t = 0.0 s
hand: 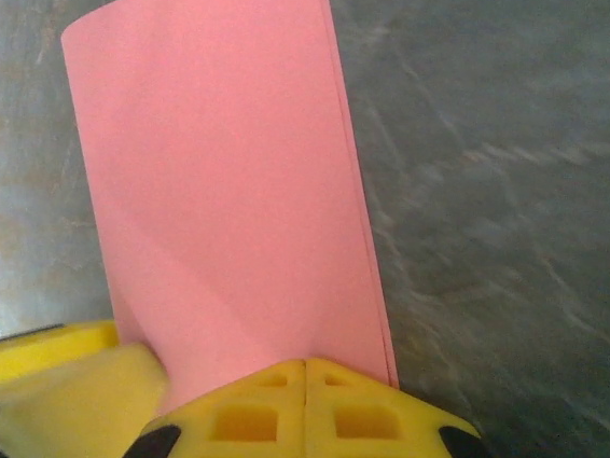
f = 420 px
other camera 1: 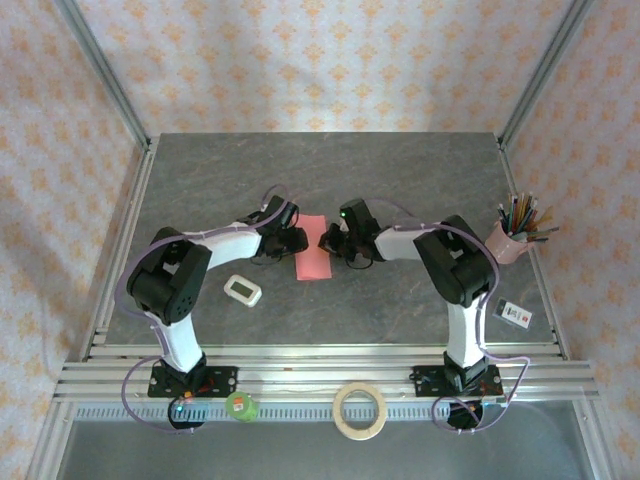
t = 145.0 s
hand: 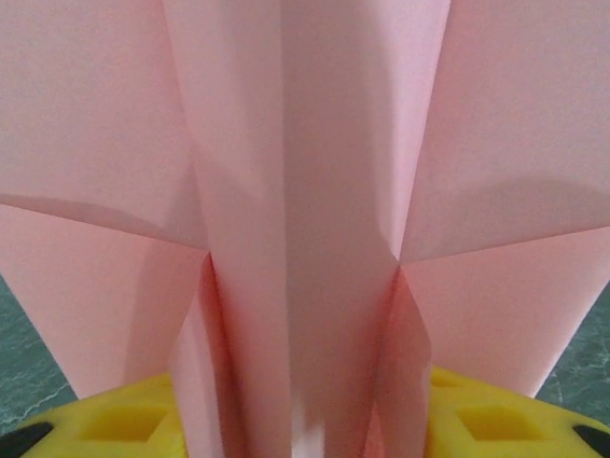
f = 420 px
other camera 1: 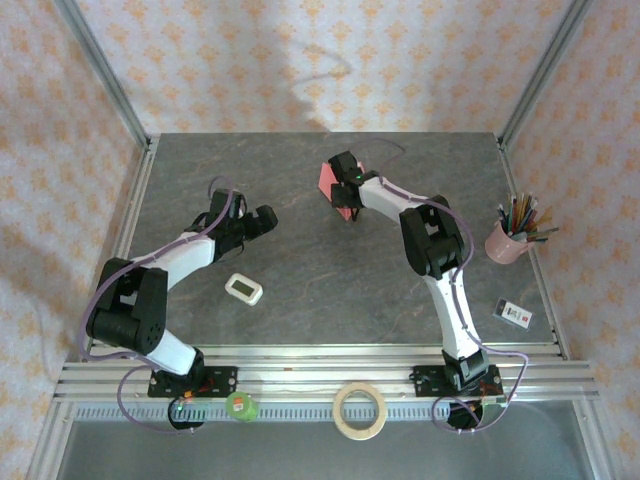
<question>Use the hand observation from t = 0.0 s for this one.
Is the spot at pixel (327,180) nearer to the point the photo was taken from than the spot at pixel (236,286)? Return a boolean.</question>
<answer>true</answer>
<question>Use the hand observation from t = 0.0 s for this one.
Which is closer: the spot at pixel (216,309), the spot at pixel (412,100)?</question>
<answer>the spot at pixel (412,100)</answer>
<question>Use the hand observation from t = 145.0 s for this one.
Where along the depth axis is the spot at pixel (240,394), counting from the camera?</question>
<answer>79 mm</answer>
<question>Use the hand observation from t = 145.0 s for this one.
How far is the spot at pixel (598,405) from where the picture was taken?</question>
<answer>90 mm</answer>
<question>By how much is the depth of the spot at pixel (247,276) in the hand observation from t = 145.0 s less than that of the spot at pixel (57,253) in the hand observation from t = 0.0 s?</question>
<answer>168 mm</answer>
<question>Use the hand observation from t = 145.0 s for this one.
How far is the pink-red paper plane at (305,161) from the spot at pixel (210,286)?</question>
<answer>30 mm</answer>
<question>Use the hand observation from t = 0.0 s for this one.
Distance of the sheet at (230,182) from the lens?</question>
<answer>97 mm</answer>
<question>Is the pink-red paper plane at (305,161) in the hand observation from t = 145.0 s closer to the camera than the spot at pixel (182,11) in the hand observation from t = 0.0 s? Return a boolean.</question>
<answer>true</answer>
